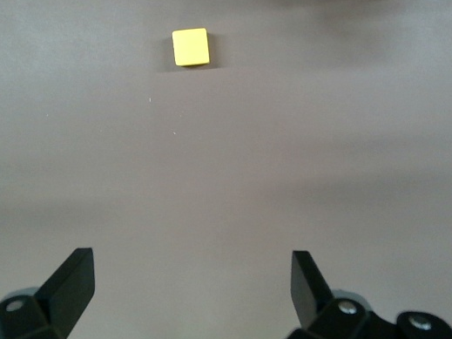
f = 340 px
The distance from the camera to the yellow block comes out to 491 mm.
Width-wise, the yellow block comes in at 48 mm.
